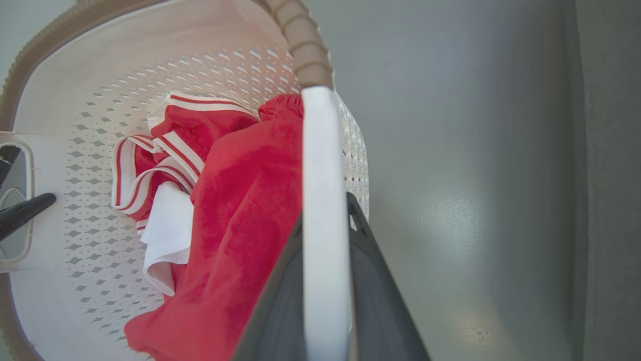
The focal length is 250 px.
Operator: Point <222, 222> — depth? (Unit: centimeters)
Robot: 14.7 cm.
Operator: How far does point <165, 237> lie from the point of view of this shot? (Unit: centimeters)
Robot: 20.0 cm.
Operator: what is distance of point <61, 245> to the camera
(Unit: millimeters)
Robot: 209 mm.
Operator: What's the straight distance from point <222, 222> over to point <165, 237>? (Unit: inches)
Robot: 3.6 in.
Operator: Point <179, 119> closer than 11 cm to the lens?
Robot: Nope.
